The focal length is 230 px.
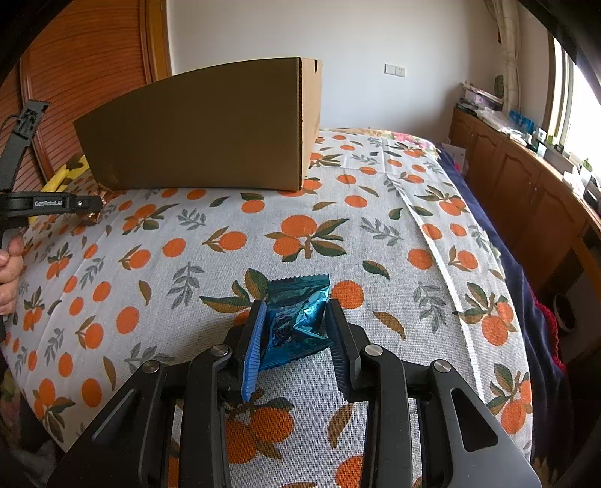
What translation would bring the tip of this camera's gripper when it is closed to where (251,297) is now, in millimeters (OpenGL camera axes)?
(-27, 7, -6)

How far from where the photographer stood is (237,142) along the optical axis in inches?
7.14

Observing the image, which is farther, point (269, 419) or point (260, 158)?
point (260, 158)

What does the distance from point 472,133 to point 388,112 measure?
28.99 inches

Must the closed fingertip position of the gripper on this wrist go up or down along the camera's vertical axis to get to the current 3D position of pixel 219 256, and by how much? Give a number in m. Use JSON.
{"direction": "up", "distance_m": 0.031}

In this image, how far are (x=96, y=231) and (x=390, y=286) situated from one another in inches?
11.28

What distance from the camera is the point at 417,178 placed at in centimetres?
23.8

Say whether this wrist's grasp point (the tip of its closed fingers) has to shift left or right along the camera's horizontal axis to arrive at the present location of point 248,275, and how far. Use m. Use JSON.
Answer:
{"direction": "left", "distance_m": 0.030}

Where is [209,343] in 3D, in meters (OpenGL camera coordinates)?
(-0.047, -0.053, -0.114)

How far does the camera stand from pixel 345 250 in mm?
161

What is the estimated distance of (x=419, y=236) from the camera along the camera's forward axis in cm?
17.0

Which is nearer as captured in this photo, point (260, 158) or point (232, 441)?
point (232, 441)

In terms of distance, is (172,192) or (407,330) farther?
(172,192)

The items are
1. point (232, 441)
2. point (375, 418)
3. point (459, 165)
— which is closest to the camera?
point (375, 418)

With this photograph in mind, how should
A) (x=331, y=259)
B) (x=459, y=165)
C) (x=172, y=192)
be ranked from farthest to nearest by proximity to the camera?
(x=459, y=165) > (x=172, y=192) > (x=331, y=259)

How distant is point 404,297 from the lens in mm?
132

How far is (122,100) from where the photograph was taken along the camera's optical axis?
0.15 m

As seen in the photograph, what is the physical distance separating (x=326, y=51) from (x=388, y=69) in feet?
1.69

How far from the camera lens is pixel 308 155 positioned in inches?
9.11

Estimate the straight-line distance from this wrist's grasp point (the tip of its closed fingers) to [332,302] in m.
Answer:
0.03

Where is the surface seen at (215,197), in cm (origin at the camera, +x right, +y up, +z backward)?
(-7.7, 5.0, -21.3)

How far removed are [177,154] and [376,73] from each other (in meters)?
1.92

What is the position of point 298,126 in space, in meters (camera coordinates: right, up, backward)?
(0.004, 0.097, -0.165)

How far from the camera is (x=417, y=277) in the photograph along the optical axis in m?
0.14

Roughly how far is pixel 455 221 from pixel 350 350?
0.611 ft

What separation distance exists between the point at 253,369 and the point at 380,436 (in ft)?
0.17

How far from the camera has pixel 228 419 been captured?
0.09 metres
